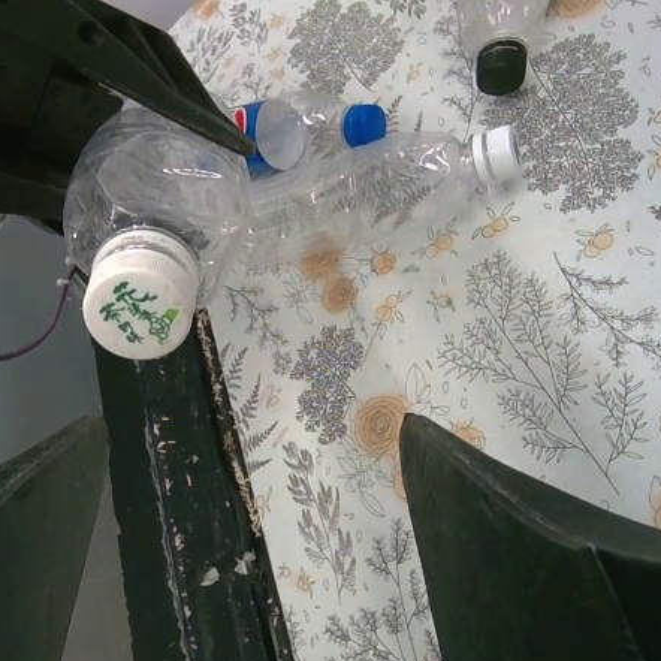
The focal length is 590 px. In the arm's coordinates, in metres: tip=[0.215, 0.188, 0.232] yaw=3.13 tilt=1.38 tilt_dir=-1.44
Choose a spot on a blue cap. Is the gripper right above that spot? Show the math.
Blue cap: pixel (365, 123)
Going straight down, the gripper lands at: (507, 535)
Gap right in the picture ~ -0.033 m
Gap up in the picture ~ 0.276 m
Picture right, in the arm's axes = (cos(yaw), sin(yaw)) = (cos(3.13), sin(3.13)) = (-1.000, 0.012)
Picture up, in the arm's axes = (-sin(yaw), cos(yaw)) = (-0.012, -1.000)
Move = gap right * picture right + gap up * picture up = -0.033 * (-1.000, 0.012) + 0.276 * (-0.012, -1.000) = (0.030, -0.276) m
Target = tip + move = (0.215, 0.188) + (0.030, -0.276) = (0.245, -0.088) m
Distance to move = sqrt(0.030**2 + (-0.276)**2) = 0.278 m
Lined up (within 0.02 m)? 0.278 >= 0.02, so no
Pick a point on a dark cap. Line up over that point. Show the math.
Dark cap: pixel (504, 66)
Going straight down, the gripper lands at: (507, 535)
Gap right in the picture ~ 0.060 m
Gap up in the picture ~ 0.271 m
Picture right, in the arm's axes = (cos(yaw), sin(yaw)) = (cos(3.13), sin(3.13)) = (-1.000, 0.012)
Picture up, in the arm's axes = (-sin(yaw), cos(yaw)) = (-0.012, -1.000)
Move = gap right * picture right + gap up * picture up = 0.060 * (-1.000, 0.012) + 0.271 * (-0.012, -1.000) = (-0.063, -0.270) m
Target = tip + move = (0.215, 0.188) + (-0.063, -0.270) = (0.152, -0.082) m
Distance to move = sqrt((-0.063)**2 + (-0.270)**2) = 0.277 m
Already lined up (within 0.02 m)? 0.277 >= 0.02, so no
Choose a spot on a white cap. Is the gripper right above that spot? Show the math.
White cap: pixel (498, 154)
Going straight down, the gripper lands at: (507, 535)
Gap right in the picture ~ 0.045 m
Gap up in the picture ~ 0.199 m
Picture right, in the arm's axes = (cos(yaw), sin(yaw)) = (cos(3.13), sin(3.13)) = (-1.000, 0.012)
Picture up, in the arm's axes = (-sin(yaw), cos(yaw)) = (-0.012, -1.000)
Move = gap right * picture right + gap up * picture up = 0.045 * (-1.000, 0.012) + 0.199 * (-0.012, -1.000) = (-0.047, -0.198) m
Target = tip + move = (0.215, 0.188) + (-0.047, -0.198) = (0.168, -0.010) m
Distance to move = sqrt((-0.047)**2 + (-0.198)**2) = 0.204 m
Lined up (within 0.02 m)? 0.204 >= 0.02, so no
